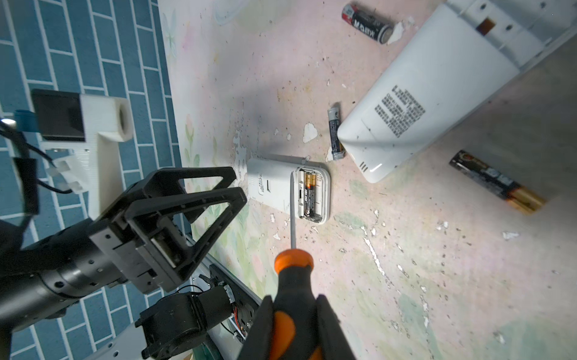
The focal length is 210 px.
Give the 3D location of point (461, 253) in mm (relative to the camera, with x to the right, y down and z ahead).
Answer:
(113, 45, 131)

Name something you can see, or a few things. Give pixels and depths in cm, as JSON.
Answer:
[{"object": "screwdriver", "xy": [291, 265], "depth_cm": 9.4}]

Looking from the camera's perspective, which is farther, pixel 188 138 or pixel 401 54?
pixel 188 138

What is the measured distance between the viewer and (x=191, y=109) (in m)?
0.463

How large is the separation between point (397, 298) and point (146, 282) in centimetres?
20.1

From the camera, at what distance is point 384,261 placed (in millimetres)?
171

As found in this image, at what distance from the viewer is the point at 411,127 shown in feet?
0.422

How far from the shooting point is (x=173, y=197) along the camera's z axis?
15.4cm

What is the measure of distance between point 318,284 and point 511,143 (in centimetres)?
20.4

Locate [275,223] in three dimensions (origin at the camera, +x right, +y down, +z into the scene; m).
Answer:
(-0.017, 0.057, 0.284)

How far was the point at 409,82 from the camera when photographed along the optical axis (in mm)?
126

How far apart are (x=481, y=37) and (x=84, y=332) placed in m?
0.846

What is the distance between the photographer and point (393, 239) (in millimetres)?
163

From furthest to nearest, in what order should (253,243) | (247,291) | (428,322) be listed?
1. (247,291)
2. (253,243)
3. (428,322)

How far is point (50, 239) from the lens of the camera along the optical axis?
0.542 ft

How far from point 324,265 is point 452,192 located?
0.465 feet

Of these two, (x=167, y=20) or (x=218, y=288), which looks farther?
(x=167, y=20)

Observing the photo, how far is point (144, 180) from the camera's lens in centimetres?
20.2
